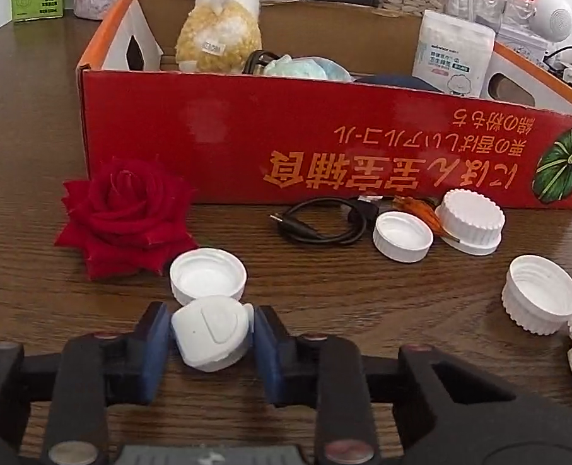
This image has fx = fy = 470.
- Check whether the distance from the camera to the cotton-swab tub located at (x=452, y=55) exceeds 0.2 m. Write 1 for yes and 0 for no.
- 1
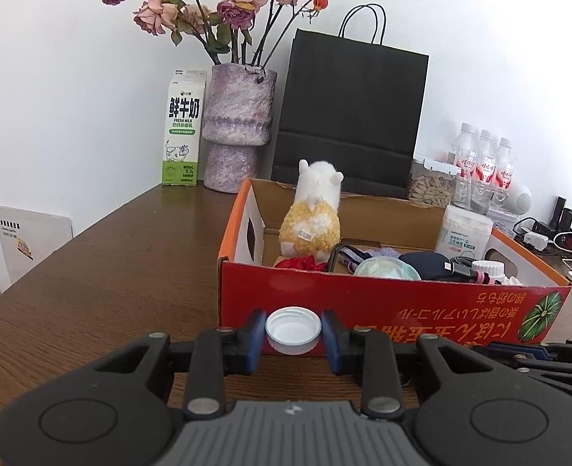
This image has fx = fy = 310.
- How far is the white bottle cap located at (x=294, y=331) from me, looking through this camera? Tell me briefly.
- Estimated at 0.129 m.
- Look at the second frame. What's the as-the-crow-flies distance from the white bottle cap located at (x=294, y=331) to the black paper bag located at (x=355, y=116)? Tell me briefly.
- Around 0.472 m, point to point.
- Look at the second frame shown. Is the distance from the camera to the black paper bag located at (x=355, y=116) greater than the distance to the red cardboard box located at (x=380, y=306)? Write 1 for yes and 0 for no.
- 1
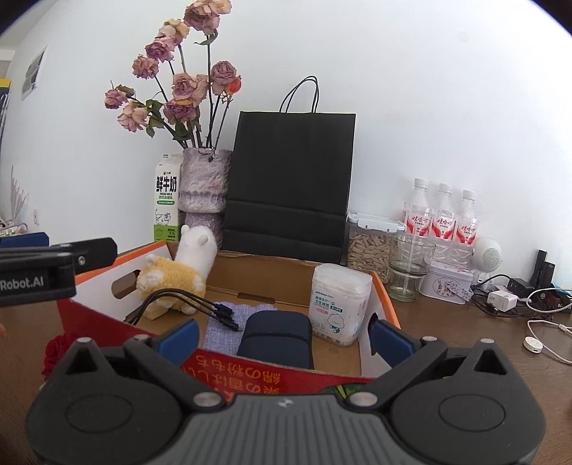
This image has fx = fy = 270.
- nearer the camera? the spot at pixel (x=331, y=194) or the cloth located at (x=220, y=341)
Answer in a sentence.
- That's the cloth located at (x=220, y=341).
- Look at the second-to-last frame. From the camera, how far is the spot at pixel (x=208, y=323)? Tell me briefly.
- Close to 0.226 m.
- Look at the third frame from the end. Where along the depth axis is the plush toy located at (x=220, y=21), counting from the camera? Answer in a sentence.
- The camera is 0.262 m from the plush toy located at (x=220, y=21).
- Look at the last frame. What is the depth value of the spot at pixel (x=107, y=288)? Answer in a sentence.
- The camera is 0.262 m from the spot at pixel (x=107, y=288).
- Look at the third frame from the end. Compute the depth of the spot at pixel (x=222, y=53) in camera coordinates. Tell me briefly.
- Looks like 0.266 m.
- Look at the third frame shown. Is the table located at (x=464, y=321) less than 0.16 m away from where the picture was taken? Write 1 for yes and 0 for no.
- 0
